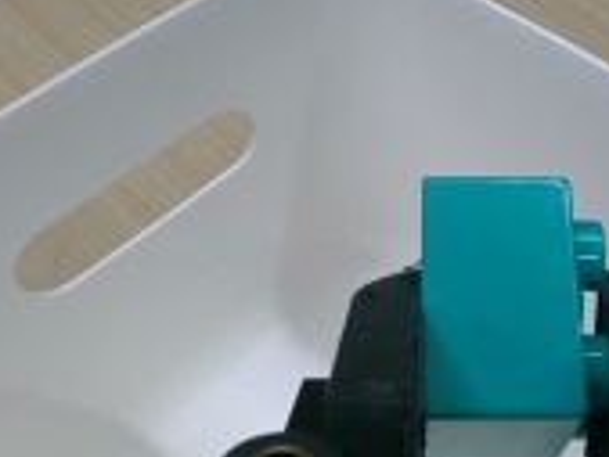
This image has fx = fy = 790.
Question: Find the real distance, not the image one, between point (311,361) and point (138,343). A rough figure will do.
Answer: approximately 3 in

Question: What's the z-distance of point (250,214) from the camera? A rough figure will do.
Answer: approximately 11 in

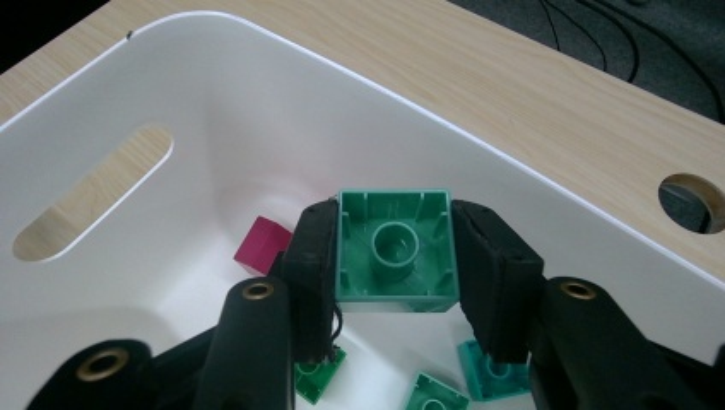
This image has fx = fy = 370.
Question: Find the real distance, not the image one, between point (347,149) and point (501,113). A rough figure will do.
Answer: approximately 7 in

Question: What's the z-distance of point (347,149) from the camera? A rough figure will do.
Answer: approximately 7 in

